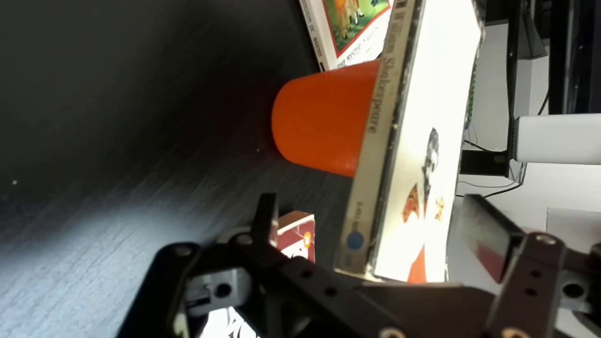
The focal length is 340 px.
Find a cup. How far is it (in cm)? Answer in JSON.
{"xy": [323, 122], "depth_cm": 19.5}
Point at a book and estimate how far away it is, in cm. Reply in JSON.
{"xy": [415, 141], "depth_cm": 14.8}
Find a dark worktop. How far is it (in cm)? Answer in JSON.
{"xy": [141, 94], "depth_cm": 14.8}
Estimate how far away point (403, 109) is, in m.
0.14
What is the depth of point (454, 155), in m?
0.21
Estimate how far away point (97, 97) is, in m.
0.13
